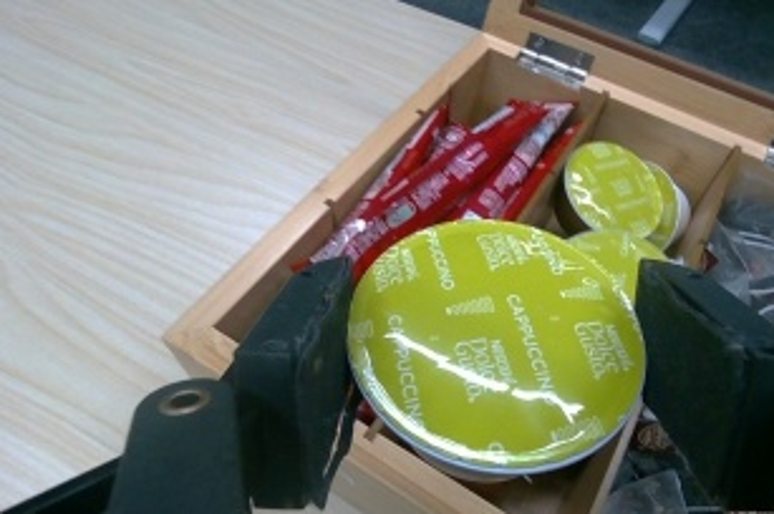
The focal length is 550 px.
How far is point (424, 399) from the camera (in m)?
0.077
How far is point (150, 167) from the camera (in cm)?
33.1
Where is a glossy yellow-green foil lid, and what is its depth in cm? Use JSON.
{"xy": [497, 351], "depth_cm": 8.1}
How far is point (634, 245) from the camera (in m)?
0.208
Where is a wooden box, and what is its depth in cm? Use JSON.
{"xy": [699, 124], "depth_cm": 27.8}
